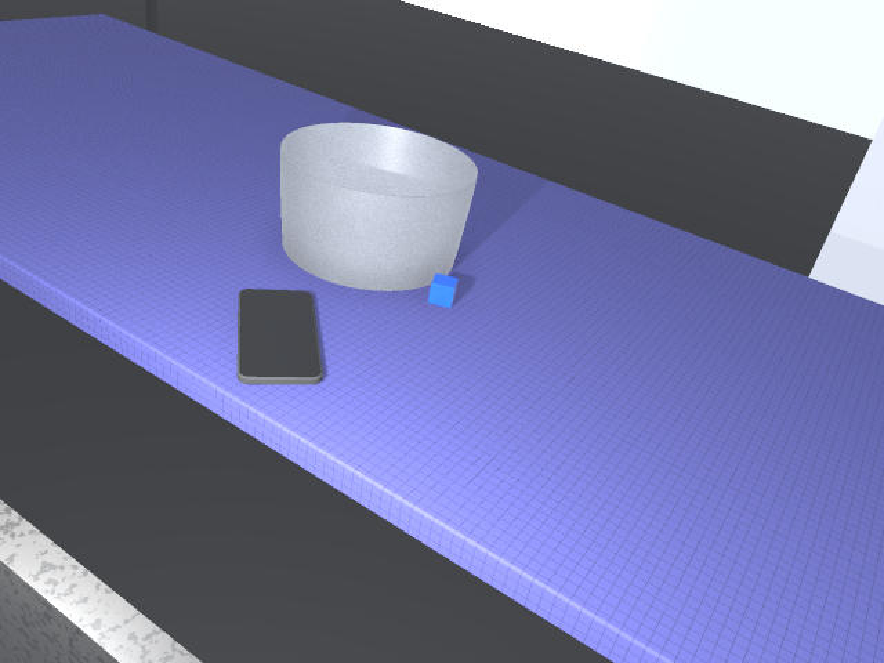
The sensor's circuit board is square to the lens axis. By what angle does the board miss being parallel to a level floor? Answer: Approximately 58°.
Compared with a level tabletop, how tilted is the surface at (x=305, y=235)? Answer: Approximately 85°.
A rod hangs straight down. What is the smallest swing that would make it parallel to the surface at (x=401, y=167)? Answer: Approximately 4°.
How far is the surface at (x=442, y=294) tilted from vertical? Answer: Approximately 1°.
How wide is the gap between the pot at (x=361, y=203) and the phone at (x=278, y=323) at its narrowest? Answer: Approximately 1.7 inches.
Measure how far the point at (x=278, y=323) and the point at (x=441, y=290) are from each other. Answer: Approximately 7.0 inches.
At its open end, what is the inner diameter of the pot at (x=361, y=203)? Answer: Approximately 8.4 inches.
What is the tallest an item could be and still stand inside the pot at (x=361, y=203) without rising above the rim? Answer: Approximately 4.3 inches.
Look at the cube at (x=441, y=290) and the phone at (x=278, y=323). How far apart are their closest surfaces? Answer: Approximately 4.8 inches.
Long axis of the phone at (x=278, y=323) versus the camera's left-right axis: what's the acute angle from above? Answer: Approximately 78°.
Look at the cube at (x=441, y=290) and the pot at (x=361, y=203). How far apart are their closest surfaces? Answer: Approximately 0.5 inches.
